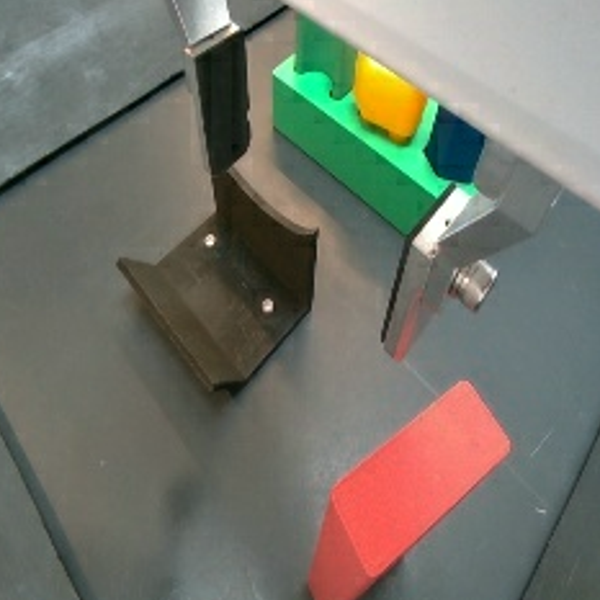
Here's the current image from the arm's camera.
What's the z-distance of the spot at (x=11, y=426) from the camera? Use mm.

290

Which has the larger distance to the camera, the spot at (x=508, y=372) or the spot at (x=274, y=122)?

spot at (x=274, y=122)

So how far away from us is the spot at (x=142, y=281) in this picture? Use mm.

311

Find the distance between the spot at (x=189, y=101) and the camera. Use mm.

465

